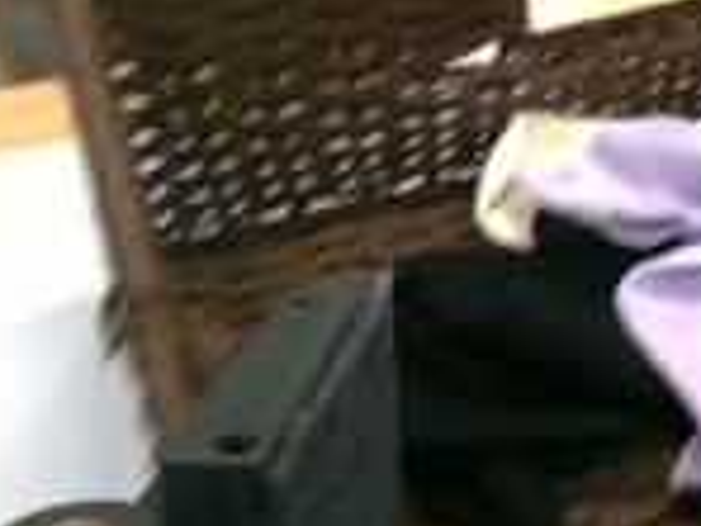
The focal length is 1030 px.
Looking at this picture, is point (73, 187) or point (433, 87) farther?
point (73, 187)

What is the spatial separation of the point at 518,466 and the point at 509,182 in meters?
0.122

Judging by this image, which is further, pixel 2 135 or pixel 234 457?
pixel 2 135

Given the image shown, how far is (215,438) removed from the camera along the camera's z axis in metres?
0.075

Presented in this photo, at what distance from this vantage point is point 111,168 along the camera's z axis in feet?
0.765

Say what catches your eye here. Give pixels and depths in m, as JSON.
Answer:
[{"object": "black sock", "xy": [518, 395], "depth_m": 0.292}]

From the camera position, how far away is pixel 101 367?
14.05 inches

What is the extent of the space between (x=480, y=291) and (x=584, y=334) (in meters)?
0.036

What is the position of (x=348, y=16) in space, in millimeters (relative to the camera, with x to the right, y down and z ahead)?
(1, -83, 355)

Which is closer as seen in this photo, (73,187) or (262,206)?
(262,206)

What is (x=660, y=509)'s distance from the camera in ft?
0.897

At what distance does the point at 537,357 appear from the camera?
29.0 centimetres

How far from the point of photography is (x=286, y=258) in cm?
38.2

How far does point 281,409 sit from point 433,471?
0.702 feet

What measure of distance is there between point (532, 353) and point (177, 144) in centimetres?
14.8

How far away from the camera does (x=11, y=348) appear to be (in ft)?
1.213

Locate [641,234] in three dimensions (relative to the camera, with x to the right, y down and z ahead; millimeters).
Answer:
(93, -9, 318)

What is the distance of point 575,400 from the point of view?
28.9 cm
